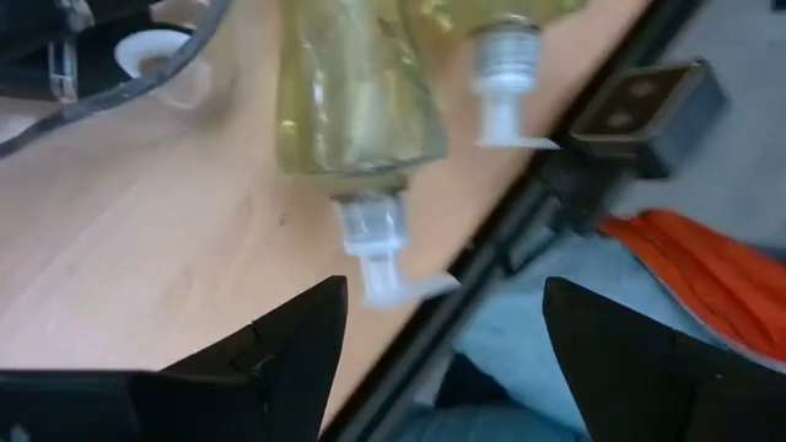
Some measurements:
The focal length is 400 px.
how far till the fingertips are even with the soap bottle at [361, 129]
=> roughly 3.7 cm
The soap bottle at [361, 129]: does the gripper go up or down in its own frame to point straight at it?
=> up
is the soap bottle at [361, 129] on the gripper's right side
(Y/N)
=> N
